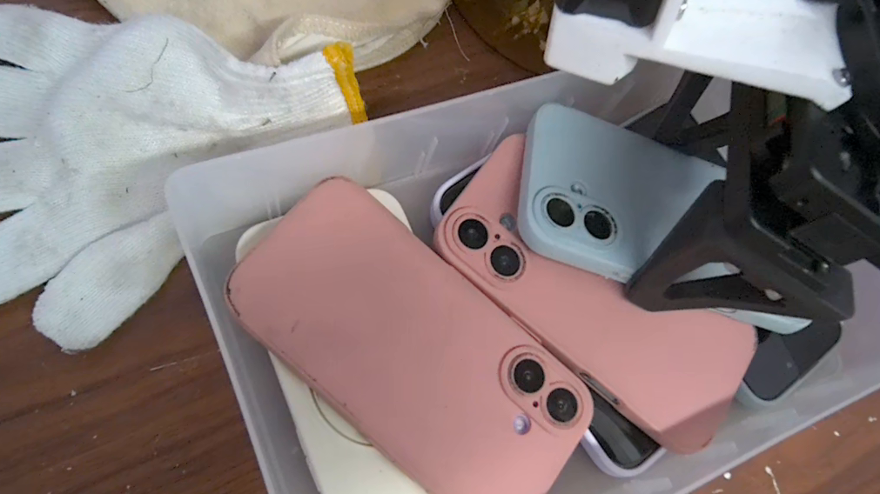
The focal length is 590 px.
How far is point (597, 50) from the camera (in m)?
0.188
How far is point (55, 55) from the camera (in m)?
0.254
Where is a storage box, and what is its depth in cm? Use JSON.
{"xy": [401, 152], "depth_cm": 26.5}
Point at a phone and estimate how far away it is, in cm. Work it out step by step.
Pixel: (453, 391)
Edges: (271, 233), (555, 479)
Apparent size = √((555 − 271)² + (479 − 233)²) = 376 px
Real size ≈ 14.8 cm
Depth = focal length × real size / apparent size = 590 × 14.8 / 376 = 23.2 cm
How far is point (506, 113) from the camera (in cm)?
27.2
